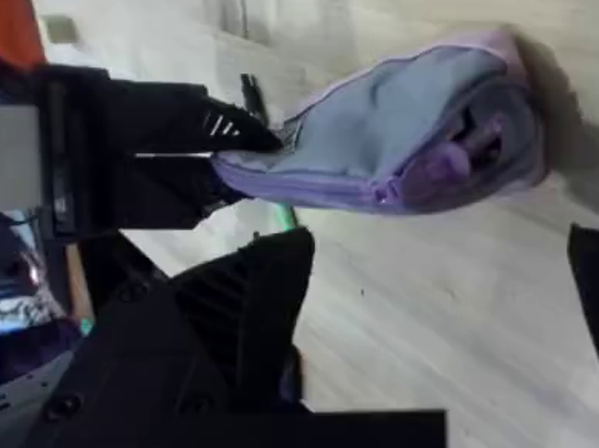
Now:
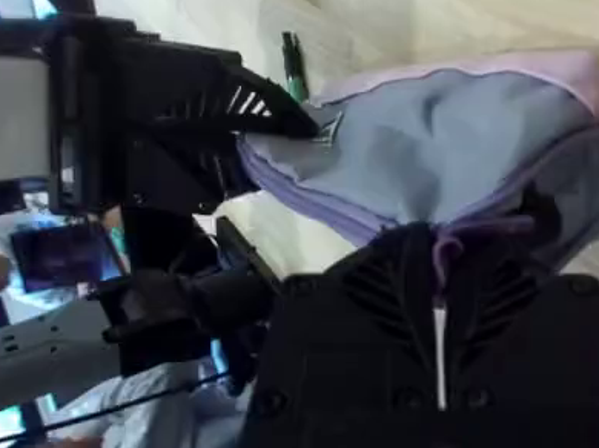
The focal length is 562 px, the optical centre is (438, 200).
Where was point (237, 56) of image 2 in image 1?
[203, 88]
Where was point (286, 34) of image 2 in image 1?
[244, 76]
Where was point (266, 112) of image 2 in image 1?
[235, 131]
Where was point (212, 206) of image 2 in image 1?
[192, 220]
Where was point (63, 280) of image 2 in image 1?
hidden
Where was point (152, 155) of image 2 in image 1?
[134, 181]
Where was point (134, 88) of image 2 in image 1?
[113, 122]
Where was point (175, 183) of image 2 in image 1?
[157, 204]
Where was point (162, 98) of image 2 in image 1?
[139, 129]
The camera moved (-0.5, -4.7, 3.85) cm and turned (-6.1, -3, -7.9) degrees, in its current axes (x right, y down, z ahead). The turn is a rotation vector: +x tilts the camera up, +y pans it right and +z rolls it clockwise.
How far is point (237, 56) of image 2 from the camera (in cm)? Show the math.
Match in image 1: (203, 88)
Lens distortion: small
Corrected for the turn = (203, 88) rotated by (6.1, 3, 7.9) degrees = (252, -3)
Shift in y = -3 - 56 = -59 px
Pixels from centre = -3 - 200 = -203 px
Depth = (focal length * move down - pixels from centre * move ahead) / shift = (562 * (-4.7) - (-203) * 3.85) / (-59) = (-2641.4 - (-781.55)) / (-59) = -1859.85 / (-59) = 31.5 cm
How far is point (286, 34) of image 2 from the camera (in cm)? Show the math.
Match in image 1: (244, 76)
Lens distortion: small
Corrected for the turn = (244, 76) rotated by (6.1, 3, 7.9) degrees = (294, -10)
Shift in y = -10 - 34 = -44 px
Pixels from centre = -10 - 200 = -210 px
Depth = (focal length * move down - pixels from centre * move ahead) / shift = (562 * (-4.7) - (-210) * 3.85) / (-44) = (-2641.4 - (-808.5)) / (-44) = -1832.9 / (-44) = 41.7 cm
